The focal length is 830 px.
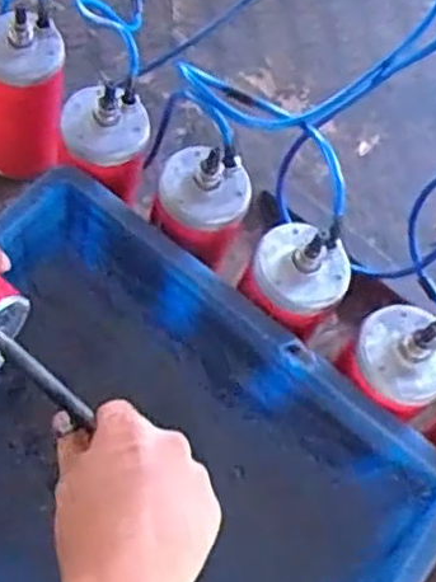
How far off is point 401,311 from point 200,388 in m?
0.164

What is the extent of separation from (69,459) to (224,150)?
27.7cm

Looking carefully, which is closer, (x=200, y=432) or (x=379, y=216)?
(x=200, y=432)

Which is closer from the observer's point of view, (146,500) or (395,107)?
(146,500)

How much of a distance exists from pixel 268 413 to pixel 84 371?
154 mm

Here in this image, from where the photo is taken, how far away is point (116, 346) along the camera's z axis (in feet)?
2.223

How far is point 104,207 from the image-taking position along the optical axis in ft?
2.151

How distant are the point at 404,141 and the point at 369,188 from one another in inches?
3.19

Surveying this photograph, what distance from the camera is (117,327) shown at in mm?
676

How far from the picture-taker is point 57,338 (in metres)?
0.683

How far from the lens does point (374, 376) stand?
627 millimetres

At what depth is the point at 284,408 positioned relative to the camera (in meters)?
0.648

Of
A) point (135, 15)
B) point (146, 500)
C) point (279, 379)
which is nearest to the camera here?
point (146, 500)

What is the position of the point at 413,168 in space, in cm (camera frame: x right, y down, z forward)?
(21.4, -13.7, 93.4)

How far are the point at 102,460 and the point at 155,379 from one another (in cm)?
19.9

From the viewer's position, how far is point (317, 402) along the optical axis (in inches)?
25.33

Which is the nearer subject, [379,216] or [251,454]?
[251,454]

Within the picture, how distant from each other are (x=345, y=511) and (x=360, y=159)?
0.410 meters

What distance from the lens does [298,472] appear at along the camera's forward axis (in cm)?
64.7

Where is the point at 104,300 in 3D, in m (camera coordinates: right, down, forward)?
(-0.093, 0.008, 0.674)

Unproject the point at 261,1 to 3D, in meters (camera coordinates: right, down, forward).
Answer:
(0.049, -0.329, 0.927)

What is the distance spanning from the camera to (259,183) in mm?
888

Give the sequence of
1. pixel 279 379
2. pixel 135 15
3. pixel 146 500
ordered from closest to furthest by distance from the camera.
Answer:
pixel 146 500
pixel 279 379
pixel 135 15
